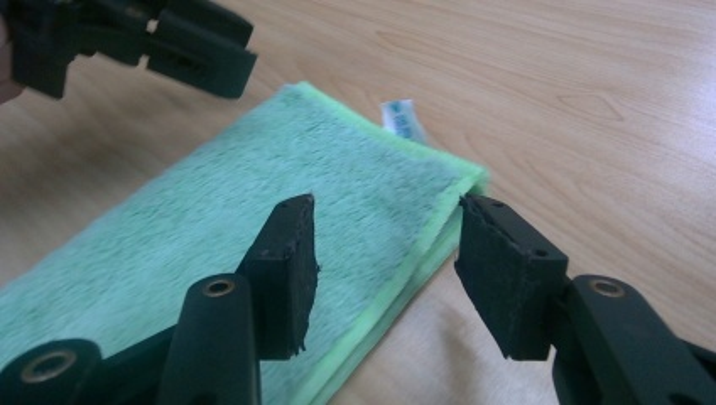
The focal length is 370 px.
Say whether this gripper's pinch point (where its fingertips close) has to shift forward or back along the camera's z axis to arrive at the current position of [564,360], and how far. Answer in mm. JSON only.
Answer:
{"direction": "back", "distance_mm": 45}

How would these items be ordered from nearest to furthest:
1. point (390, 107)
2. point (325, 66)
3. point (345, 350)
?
point (345, 350), point (390, 107), point (325, 66)

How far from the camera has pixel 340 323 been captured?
0.128m

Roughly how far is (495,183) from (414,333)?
0.076m

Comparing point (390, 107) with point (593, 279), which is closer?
point (593, 279)

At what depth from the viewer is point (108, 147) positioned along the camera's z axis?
0.699 ft

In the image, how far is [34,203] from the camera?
0.194 meters

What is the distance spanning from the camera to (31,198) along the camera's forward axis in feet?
0.642

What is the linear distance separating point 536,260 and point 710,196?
0.431ft

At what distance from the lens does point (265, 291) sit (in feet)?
0.239

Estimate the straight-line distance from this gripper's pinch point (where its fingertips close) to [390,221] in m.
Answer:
0.036

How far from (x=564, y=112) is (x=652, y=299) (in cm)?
9.8

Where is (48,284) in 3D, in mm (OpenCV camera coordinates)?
(-133, 35, 157)

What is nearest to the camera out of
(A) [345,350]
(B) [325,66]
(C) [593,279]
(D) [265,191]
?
(C) [593,279]

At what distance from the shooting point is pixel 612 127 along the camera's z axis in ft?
0.567

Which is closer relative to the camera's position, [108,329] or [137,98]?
[108,329]

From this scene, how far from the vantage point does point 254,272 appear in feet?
0.236

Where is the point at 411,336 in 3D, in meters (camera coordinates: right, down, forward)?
(0.019, 0.047, 0.129)

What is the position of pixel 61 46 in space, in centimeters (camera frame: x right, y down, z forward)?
(-11.4, -6.1, 14.0)

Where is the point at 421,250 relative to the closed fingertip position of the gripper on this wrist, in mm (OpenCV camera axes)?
(15, 9, 25)

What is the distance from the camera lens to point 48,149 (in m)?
0.220

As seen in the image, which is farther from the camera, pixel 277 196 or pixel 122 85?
pixel 122 85

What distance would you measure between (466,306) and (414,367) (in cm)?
2.9

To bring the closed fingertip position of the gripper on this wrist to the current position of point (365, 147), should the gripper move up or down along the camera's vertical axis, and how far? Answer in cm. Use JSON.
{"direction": "up", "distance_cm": 3.5}

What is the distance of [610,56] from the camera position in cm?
20.4

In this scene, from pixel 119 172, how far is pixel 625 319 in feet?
0.740

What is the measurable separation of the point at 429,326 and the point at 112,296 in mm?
128
